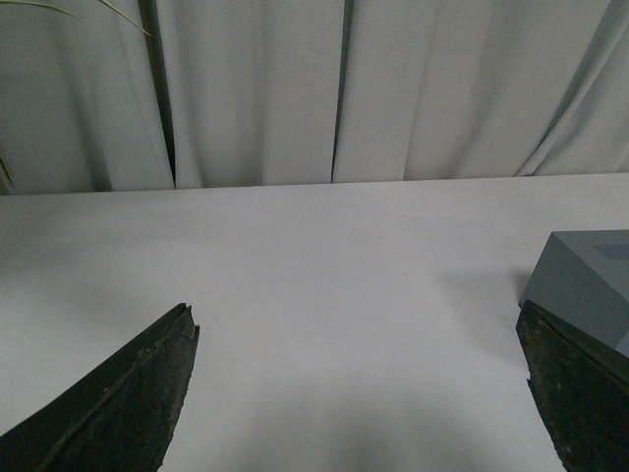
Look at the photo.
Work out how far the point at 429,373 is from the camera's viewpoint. 30.1 centimeters
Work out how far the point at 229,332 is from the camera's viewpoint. 33.2 centimeters
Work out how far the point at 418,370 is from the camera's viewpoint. 30.4 centimeters
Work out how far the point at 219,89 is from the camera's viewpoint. 47.0 centimeters
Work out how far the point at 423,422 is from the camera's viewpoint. 26.7 centimeters
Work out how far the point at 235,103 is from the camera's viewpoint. 48.6 centimeters
